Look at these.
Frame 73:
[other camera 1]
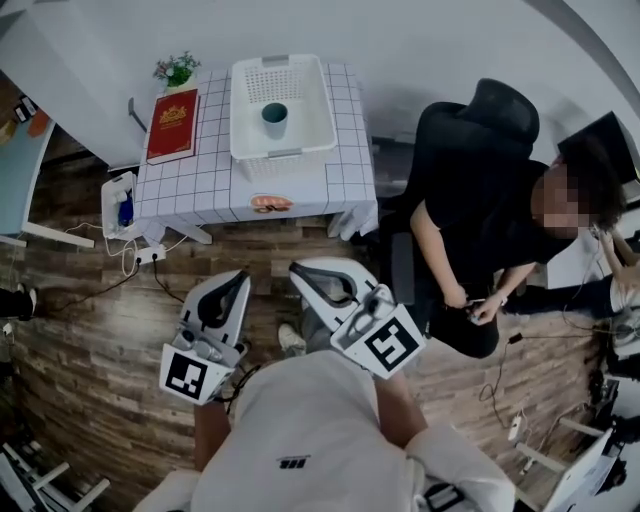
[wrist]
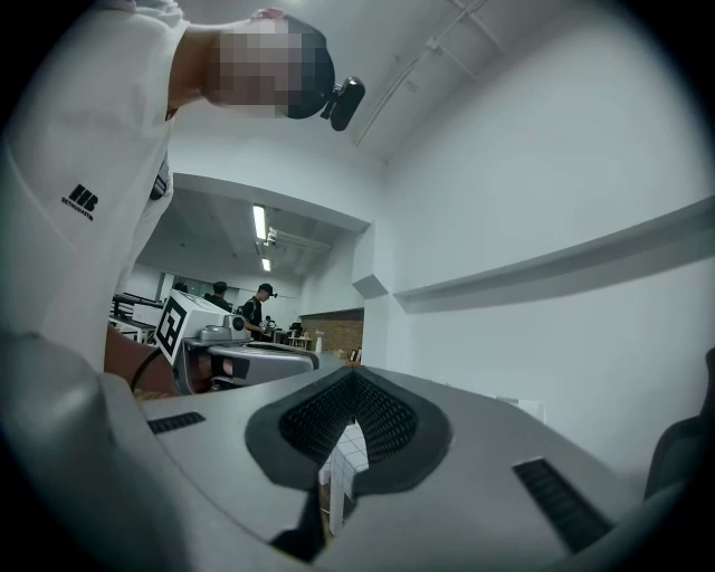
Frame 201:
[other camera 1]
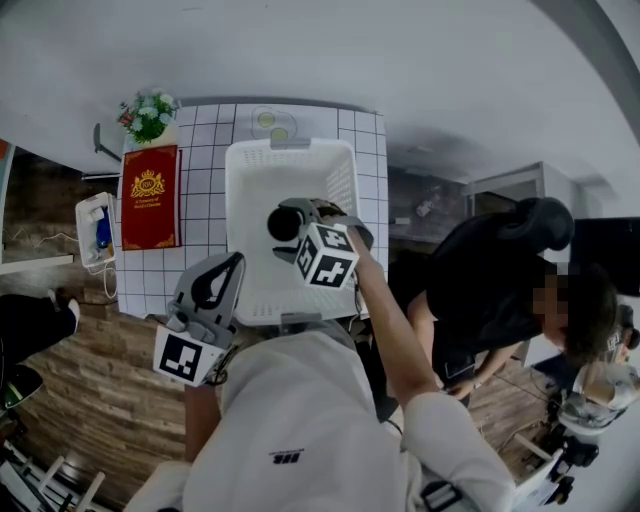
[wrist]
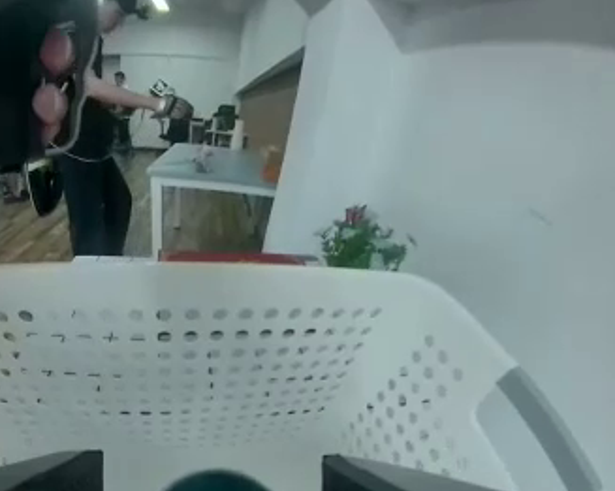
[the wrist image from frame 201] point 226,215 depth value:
9.2 feet
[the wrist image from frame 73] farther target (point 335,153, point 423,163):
point 335,153
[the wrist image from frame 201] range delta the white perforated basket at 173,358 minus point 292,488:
-0.2 feet
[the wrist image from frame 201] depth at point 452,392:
0.6 feet
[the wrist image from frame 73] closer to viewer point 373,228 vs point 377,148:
point 373,228
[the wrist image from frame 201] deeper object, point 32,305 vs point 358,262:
point 358,262
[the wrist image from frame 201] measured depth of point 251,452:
0.7 feet
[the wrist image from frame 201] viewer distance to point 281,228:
3.8 feet
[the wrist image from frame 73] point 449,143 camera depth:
3.4 feet
